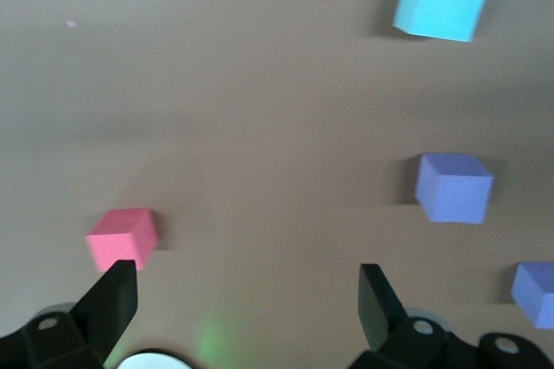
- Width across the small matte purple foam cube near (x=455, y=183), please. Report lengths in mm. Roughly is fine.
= 81
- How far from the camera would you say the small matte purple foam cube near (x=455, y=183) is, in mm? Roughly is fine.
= 420
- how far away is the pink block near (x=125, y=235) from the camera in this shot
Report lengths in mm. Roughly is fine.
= 473
